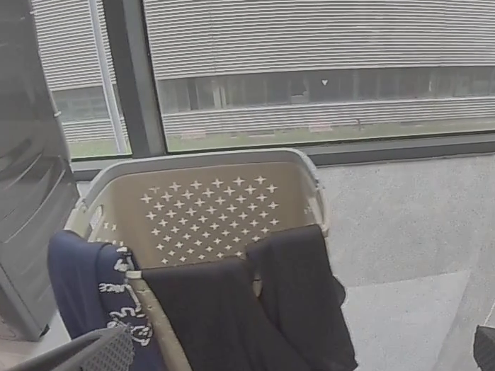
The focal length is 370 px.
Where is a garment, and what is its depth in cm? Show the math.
Location: (299, 292)
Edges: (268, 318), (343, 291)
Apparent span = √((343 - 268)² + (318 - 291)²) = 80 px
Physical span ≈ 10.4 cm
Distance from the camera = focal length × physical span / apparent span = 370 × 10.4 / 80 = 48.1 cm
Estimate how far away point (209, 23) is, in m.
1.146
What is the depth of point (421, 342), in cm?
66.6
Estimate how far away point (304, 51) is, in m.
1.221
